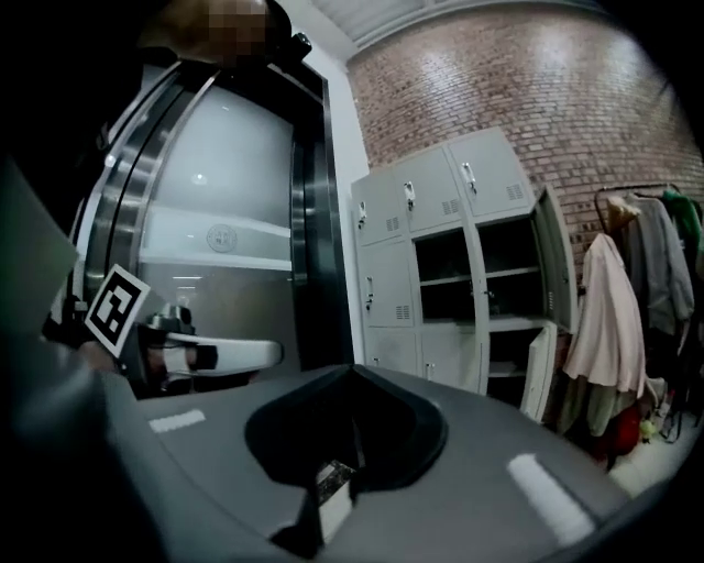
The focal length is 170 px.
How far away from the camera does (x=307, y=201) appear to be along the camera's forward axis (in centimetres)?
98.0

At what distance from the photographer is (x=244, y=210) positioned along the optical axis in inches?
27.30

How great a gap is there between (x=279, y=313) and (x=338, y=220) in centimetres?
58.3

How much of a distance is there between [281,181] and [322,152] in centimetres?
34.1

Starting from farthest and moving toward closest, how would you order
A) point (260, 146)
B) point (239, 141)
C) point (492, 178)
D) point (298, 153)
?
point (298, 153) → point (260, 146) → point (239, 141) → point (492, 178)

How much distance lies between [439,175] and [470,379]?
95.7 cm

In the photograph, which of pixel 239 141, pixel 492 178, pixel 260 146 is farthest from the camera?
pixel 260 146

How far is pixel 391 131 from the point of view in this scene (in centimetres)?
127.6

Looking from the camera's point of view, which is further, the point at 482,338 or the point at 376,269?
the point at 376,269

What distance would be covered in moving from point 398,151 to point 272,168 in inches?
42.81

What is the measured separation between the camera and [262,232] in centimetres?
76.1

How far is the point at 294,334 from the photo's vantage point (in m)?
0.82

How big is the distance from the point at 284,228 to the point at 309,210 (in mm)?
204

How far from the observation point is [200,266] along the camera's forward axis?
1.706ft

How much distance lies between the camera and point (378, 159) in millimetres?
1348

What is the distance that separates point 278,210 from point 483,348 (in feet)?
3.96

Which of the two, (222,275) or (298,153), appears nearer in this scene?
(222,275)

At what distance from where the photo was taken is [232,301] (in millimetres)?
607

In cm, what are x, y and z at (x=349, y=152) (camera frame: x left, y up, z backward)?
(3.1, 103.5, -115.6)

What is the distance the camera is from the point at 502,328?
0.52 metres

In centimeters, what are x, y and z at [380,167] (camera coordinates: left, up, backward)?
(-24.7, 102.5, -134.1)

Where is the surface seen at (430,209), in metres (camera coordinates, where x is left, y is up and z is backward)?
(-0.366, 0.332, -0.709)
